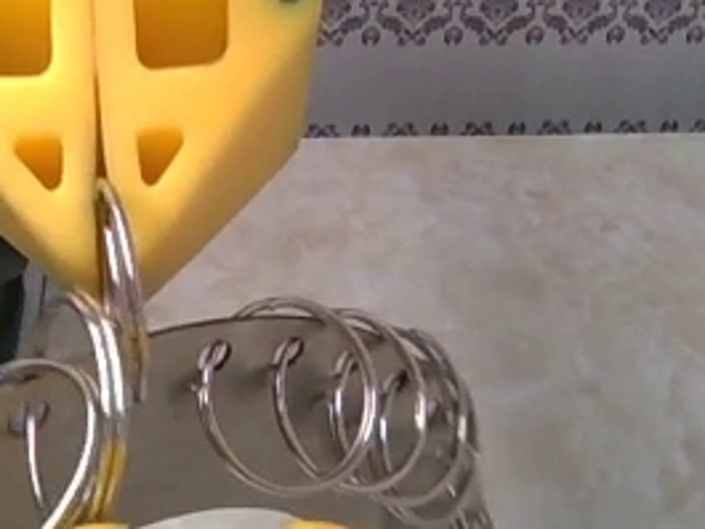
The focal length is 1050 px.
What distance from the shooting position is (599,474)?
49.3 cm

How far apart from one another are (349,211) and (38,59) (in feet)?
1.74

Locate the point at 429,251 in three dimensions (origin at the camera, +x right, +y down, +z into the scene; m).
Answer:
(0.042, -0.009, 0.617)

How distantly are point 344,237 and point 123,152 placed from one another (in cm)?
51.1

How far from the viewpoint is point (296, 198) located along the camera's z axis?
648mm

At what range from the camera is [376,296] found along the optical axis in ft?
1.90

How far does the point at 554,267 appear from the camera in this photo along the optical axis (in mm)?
616

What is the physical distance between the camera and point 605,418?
1.711ft

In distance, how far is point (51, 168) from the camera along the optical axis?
0.358 feet

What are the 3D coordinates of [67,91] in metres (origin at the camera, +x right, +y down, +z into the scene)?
(-0.030, -0.018, 0.106)

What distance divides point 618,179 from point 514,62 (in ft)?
0.44

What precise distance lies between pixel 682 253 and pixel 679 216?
40 mm

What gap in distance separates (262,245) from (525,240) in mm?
154

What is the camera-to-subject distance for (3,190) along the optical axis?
106mm

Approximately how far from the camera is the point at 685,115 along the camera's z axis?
0.83 meters

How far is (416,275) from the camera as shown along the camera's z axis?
1.958 ft

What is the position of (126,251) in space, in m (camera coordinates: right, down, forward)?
(-0.024, -0.001, 0.107)

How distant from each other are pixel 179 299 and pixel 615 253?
0.25 m
